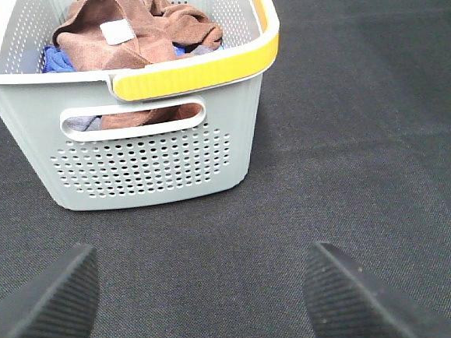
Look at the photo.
In the direction the fingers point, how far is the reddish-brown towel at (x=135, y=35) ahead of the jaws? A rough figure will do. Don't use digits.
=> Forty-three centimetres
In the direction the fingers point, how far is the grey perforated basket at (x=154, y=160) ahead of the jaws? A rough figure will do. Don't use digits.
=> Twenty-five centimetres
how far left-right is the grey perforated basket at (x=154, y=160) relative to the hand
A rough figure will do. Don't use digits.
=> Four centimetres left
how far sideways is the reddish-brown towel at (x=135, y=35) from the tool tip
A rough figure will do. Don't use digits.
=> Eight centimetres left
How far do you have to raise or lower the gripper, in its own frame, to point straight at the reddish-brown towel at (x=135, y=35)? A rough figure will do. Don't use digits.
=> Six centimetres up
